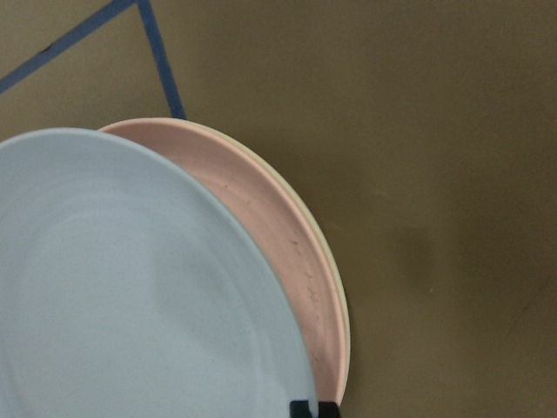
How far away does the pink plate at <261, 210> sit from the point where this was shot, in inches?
8.2in.
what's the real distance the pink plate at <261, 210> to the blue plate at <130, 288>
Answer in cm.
~7.5cm
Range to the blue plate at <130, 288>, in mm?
Roughly 198mm.
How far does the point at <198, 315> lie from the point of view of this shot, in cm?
About 19.3cm.
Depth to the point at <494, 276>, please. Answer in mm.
I'd estimate 190mm.
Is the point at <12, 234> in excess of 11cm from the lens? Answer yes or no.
Yes.
